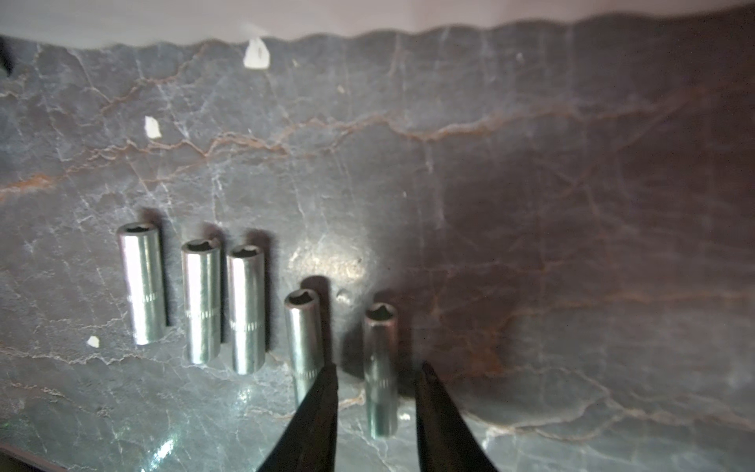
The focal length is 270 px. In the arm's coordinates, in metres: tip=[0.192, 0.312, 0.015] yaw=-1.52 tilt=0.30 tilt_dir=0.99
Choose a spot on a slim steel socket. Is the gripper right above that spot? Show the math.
Slim steel socket: at (381, 339)
Where the gripper would land: (374, 383)
Error right in the image ≈ 0.003 m
Error up in the image ≈ 0.020 m
Image right, in the arm's axes = (cos(yaw), sin(yaw)) = (cos(-1.52), sin(-1.52)) = (0.051, -0.999)
Image up, in the arm's axes = (-sin(yaw), cos(yaw)) = (0.999, 0.051)
Move = error right × image right + error up × image up = 0.003 × (0.051, -0.999) + 0.020 × (0.999, 0.051) = (0.020, -0.002) m
Target = tip + move = (0.192, 0.312) + (0.020, -0.002) = (0.212, 0.310) m
Length of the move = √(0.020² + (-0.002)²) = 0.02010 m
Lined up (within 0.02 m)? 0.02010 ≥ 0.02, so no
